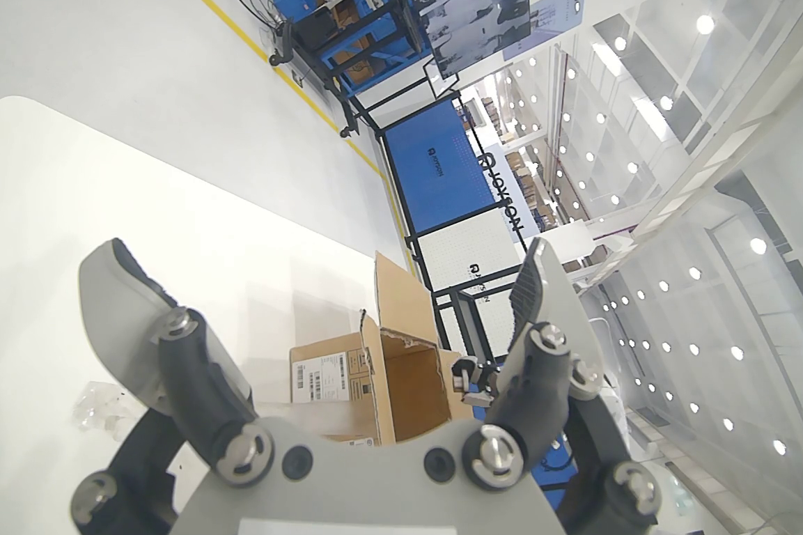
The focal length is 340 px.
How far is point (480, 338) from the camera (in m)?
1.370
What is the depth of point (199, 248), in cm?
45.2
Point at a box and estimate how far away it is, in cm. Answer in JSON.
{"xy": [409, 384], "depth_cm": 70.7}
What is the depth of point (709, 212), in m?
4.355
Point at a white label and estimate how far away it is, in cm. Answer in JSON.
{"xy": [317, 379], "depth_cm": 47.7}
